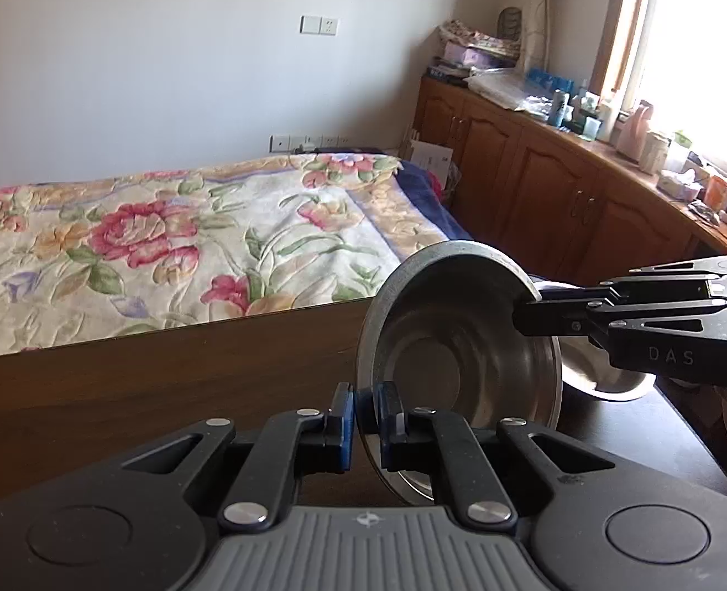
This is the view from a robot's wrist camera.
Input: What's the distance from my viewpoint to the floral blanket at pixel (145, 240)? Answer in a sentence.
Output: The camera's distance to the floral blanket at pixel (145, 240) comes out to 78cm.
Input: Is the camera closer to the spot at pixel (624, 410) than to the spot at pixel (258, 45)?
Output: yes
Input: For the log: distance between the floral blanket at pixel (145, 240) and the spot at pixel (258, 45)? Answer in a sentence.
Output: Measured point to point, the floral blanket at pixel (145, 240) and the spot at pixel (258, 45) are 118cm apart.
